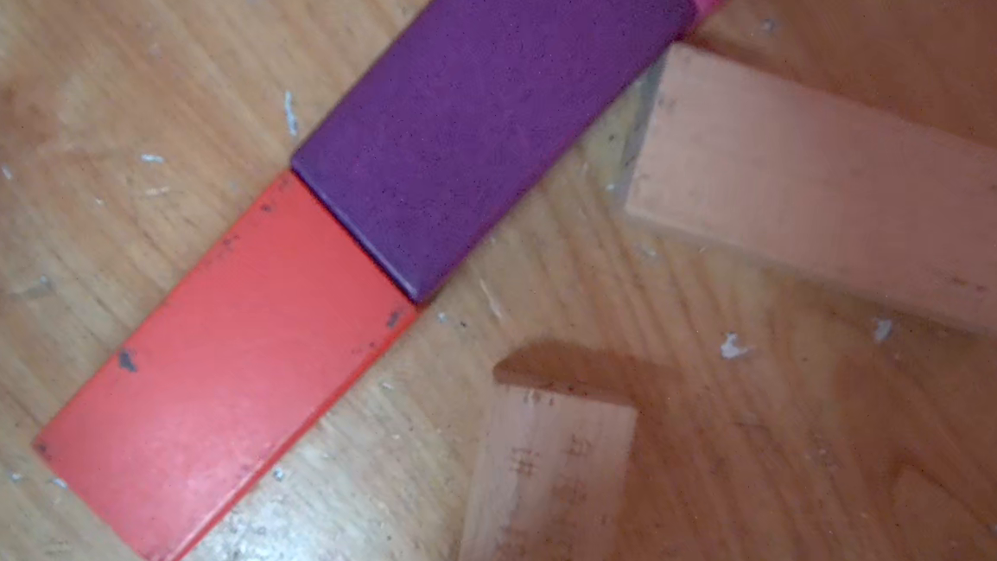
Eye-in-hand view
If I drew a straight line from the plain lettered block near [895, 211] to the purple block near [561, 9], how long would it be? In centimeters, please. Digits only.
6.0
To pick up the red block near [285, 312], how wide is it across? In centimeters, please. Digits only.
2.9
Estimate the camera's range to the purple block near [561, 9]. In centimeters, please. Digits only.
8.6
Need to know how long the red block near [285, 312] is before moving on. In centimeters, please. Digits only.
6.0
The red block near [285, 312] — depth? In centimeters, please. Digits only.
9.1
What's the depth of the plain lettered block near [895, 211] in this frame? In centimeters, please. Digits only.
9.2
